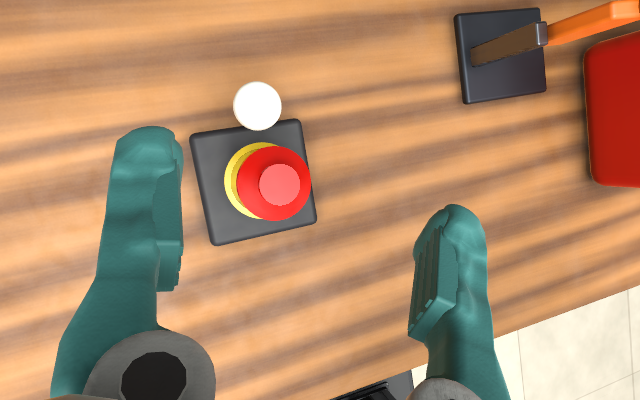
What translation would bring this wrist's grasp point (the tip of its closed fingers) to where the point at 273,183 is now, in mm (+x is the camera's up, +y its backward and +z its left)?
(13, -228, 37)

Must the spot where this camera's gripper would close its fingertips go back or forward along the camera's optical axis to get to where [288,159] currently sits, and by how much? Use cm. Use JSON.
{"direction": "forward", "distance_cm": 24.3}

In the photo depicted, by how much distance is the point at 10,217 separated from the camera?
378mm

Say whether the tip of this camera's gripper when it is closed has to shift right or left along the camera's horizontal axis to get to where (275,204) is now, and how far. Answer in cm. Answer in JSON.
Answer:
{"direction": "left", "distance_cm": 3.5}

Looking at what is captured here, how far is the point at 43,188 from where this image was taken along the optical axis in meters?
0.38

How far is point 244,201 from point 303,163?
0.210 ft

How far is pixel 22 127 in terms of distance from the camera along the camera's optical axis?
14.74 inches

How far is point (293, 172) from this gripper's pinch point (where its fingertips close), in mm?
234

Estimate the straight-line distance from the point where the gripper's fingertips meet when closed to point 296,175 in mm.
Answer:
235

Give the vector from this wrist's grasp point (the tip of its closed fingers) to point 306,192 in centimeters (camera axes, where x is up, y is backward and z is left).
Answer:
(0.6, -25.5, 0.9)

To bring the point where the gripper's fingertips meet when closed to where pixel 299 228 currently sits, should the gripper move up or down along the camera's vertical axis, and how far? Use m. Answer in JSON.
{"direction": "down", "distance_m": 0.034}

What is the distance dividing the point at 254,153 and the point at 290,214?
6.4 centimetres

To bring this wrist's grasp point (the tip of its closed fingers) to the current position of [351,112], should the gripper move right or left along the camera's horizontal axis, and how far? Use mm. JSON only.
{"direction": "right", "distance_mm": 40}

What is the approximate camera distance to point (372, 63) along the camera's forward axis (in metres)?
0.48

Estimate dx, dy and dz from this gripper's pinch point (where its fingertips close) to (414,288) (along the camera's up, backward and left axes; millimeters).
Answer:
(-26, 11, -29)

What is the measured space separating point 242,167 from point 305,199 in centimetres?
6.5

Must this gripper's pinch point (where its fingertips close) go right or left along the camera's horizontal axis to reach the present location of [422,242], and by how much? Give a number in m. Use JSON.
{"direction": "right", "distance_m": 0.034}

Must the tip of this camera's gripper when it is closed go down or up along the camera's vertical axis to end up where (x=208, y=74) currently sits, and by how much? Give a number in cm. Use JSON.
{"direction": "up", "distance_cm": 12.8}

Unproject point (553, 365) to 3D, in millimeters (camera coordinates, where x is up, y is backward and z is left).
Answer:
(-678, -1674, -957)

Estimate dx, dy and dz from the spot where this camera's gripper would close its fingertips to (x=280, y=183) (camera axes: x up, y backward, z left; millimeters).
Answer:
(13, -229, 31)
